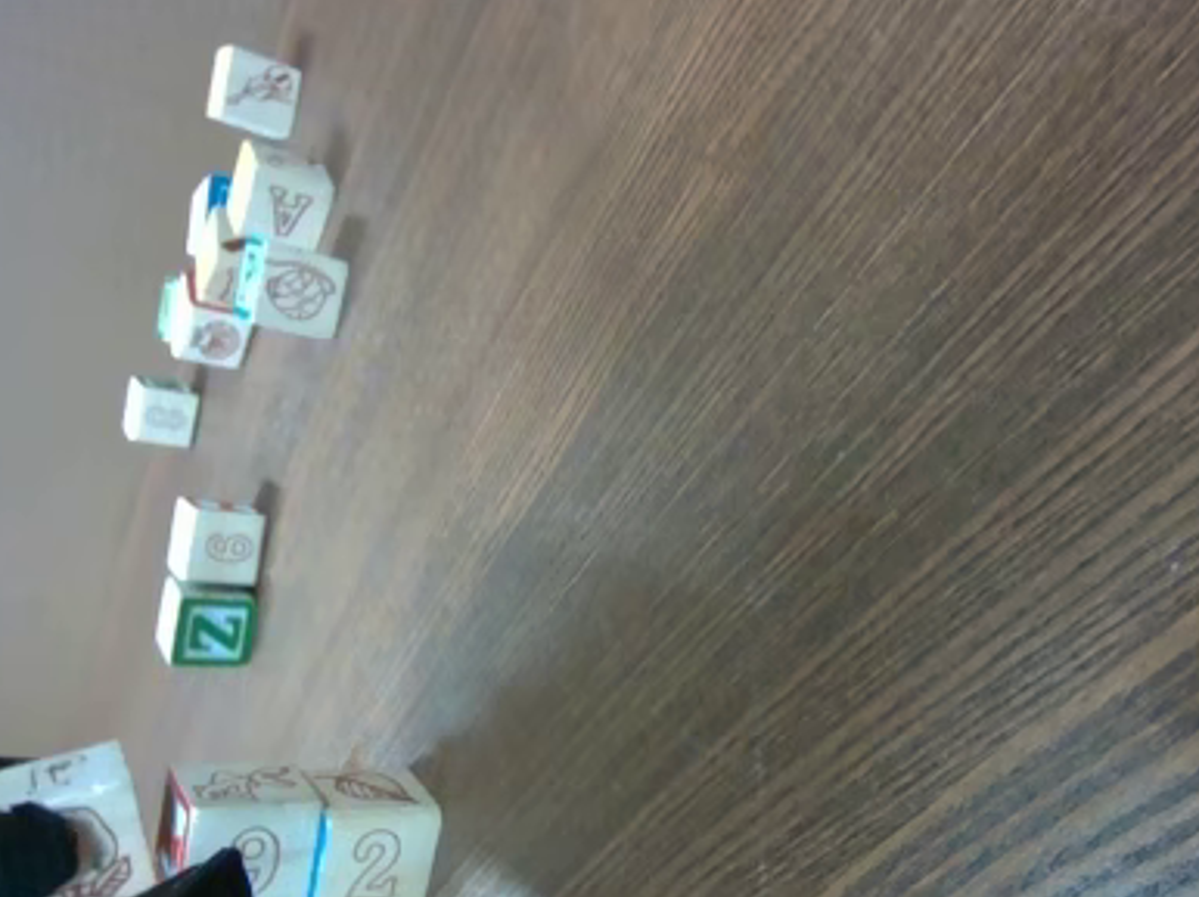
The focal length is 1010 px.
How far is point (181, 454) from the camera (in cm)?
57.0
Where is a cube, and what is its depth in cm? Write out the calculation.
Position in the image: (256, 85)
Edges: (244, 128), (262, 55)
Span in the image = √((262 - 244)² + (128 - 55)²) = 75 px
Real span ≈ 3.2 cm
Depth = focal length × real span / span in the image = 1010 × 3.2 / 75 = 43.1 cm
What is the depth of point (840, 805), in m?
0.16
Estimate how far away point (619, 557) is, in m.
0.21
